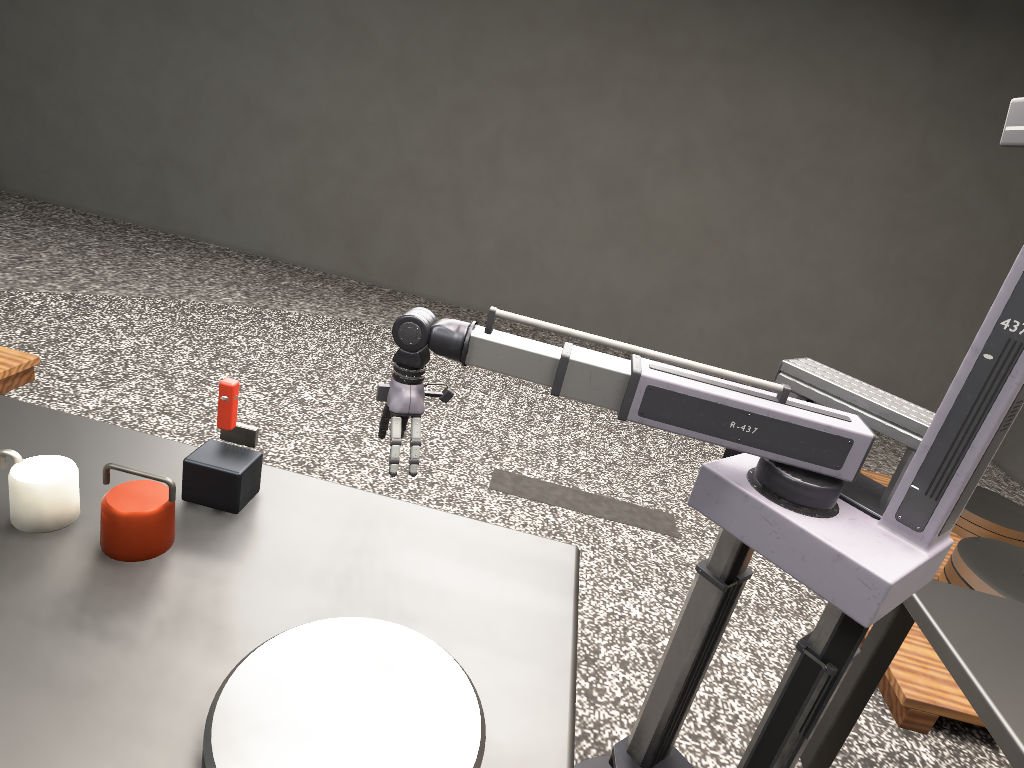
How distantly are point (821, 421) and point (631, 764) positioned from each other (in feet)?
3.58

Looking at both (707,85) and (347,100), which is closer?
(707,85)

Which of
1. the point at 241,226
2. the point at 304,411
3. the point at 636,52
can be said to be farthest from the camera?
the point at 241,226

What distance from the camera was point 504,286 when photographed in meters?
5.52

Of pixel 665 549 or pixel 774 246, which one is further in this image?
pixel 774 246

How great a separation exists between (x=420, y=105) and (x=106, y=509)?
4.72 m

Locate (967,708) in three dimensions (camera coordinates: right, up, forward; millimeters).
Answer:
(1515, -1079, 2172)

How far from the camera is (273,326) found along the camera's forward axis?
4.25m

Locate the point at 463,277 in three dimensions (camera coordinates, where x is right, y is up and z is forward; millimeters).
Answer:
(-411, 902, 5531)

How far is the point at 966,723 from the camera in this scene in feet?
7.53

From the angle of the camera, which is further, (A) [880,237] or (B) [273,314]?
(A) [880,237]

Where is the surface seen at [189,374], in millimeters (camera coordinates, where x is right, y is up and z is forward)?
(-1669, 49, 3377)

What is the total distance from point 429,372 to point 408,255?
1758 mm

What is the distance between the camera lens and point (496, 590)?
3.824 feet

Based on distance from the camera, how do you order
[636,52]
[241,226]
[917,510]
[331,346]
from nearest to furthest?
[917,510], [331,346], [636,52], [241,226]

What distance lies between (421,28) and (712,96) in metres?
2.23

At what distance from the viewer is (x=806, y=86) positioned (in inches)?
186.82

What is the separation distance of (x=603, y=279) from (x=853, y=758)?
12.944 feet

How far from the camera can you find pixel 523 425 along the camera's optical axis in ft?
12.21

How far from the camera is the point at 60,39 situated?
5220 millimetres

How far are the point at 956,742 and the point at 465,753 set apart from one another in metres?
2.23

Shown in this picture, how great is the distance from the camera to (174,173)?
216.45 inches

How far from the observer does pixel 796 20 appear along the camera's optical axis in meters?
4.61
